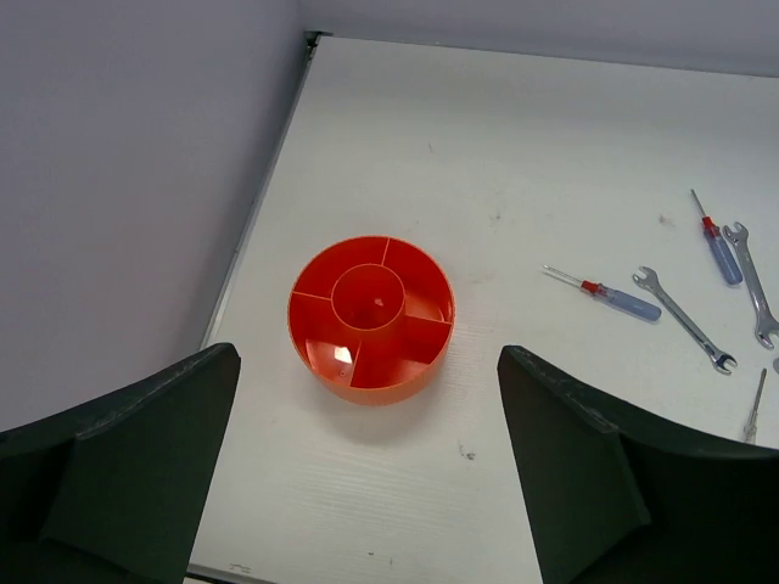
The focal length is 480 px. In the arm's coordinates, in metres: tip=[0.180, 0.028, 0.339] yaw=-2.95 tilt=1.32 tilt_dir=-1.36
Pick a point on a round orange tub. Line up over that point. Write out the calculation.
Round orange tub: pixel (371, 301)
Going straight down, the gripper lands at: (396, 466)
Gap right in the image ≈ -0.021 m
Gap up in the image ≈ 0.139 m
Image right, in the arm's axes = (cos(yaw), sin(yaw)) = (cos(-2.95), sin(-2.95)) = (-0.982, -0.190)
Image up, in the arm's axes = (-sin(yaw), cos(yaw)) = (0.190, -0.982)
Move = gap right · image right + gap up · image up = -0.021 · (-0.982, -0.190) + 0.139 · (0.190, -0.982) = (0.047, -0.133) m
Target = tip + move = (0.180, 0.028) + (0.047, -0.133) = (0.227, -0.105) m
Length of the move = √(0.047² + (-0.133)²) = 0.141 m
Lined up already (within 0.02 m)? 0.141 ≥ 0.02, so no
